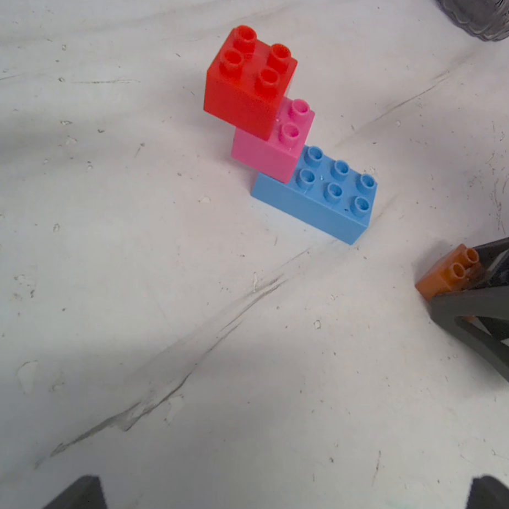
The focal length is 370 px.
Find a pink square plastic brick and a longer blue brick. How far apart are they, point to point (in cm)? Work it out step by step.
Pink square plastic brick: pixel (272, 156), depth ≈ 17.5 cm
Longer blue brick: pixel (326, 194), depth ≈ 19.3 cm
Gap across the image ≈ 3.0 cm
Depth gap = 19.3 − 17.5 = 1.8 cm
Straight-line distance = √(gap across the image² + depth gap²) = √(3.0² + 1.8²) = 3.5 cm
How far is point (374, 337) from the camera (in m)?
0.20
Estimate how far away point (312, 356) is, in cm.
18.0
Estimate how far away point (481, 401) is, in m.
0.20
